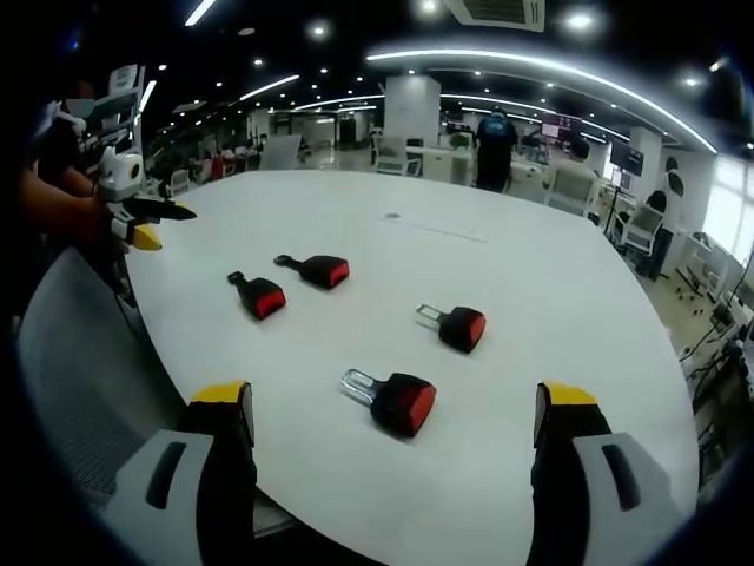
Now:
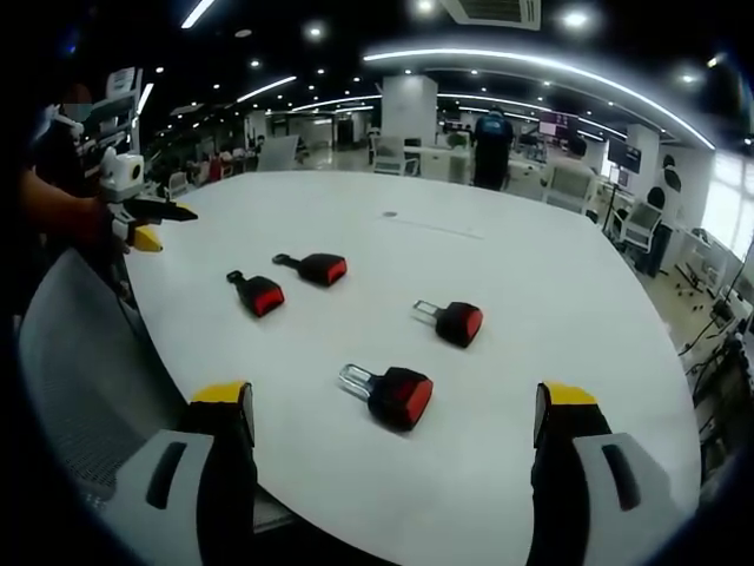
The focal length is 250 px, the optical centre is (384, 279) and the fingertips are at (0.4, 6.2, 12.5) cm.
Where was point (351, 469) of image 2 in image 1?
[353, 474]
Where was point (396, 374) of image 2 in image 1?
[399, 380]
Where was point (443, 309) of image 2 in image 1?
[447, 314]
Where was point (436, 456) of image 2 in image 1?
[437, 461]
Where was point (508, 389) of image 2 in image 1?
[510, 394]
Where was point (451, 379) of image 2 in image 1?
[454, 384]
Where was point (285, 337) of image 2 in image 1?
[286, 339]
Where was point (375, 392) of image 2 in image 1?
[378, 398]
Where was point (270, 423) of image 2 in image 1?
[270, 424]
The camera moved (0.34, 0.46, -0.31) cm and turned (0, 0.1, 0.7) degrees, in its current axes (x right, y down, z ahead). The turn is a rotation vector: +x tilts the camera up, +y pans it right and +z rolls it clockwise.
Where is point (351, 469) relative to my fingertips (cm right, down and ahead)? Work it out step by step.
Same point in image 1: (353, 474)
Lens distortion: too large to triangulate
Depth ≈ 15.9 cm
Right of the camera ≈ -2.7 cm
Down from the camera ≈ 15.7 cm
From the fingertips = (right, down, depth) - fingertips = (-2.7, 15.7, 15.9) - (0.4, 6.2, 12.5) = (-3.1, 9.5, 3.4) cm
Would closing now pinch that exact spot? no
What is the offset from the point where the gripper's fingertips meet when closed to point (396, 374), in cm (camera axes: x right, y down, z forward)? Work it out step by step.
Same point in image 1: (399, 380)
Lens distortion: small
Corrected for the turn = (399, 380) rotated by (0, -0.1, -0.7) degrees = (400, 380)
Disparity in y = 380 - 374 = 6 px, too small to triangulate
Depth ≈ 21.6 cm
Right of the camera ≈ 1.1 cm
Down from the camera ≈ 8.7 cm
From the fingertips = (right, down, depth) - fingertips = (1.1, 8.7, 21.6) - (0.4, 6.2, 12.5) = (0.7, 2.5, 9.1) cm
Would closing now pinch that exact spot? no
